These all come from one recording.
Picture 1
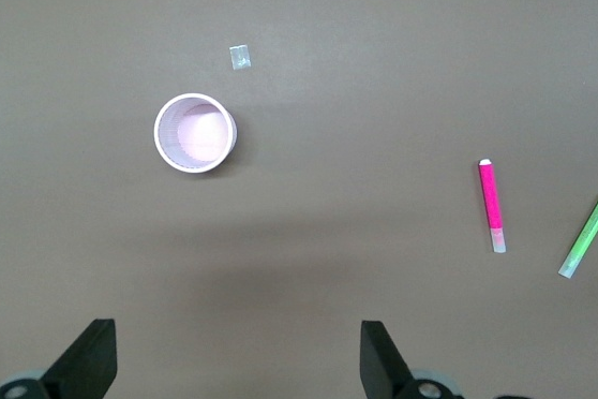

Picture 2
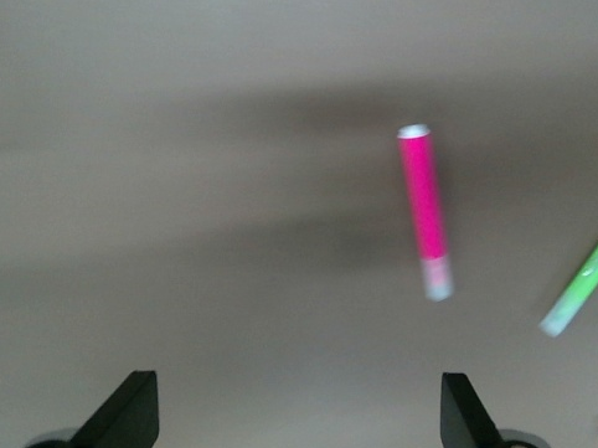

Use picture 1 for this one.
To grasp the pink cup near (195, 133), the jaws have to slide left.
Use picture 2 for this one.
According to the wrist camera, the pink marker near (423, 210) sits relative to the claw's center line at 40mm up.
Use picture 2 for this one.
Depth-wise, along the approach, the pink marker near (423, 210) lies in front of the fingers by 180mm.
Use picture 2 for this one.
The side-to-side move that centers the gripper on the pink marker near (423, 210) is 75mm to the right.
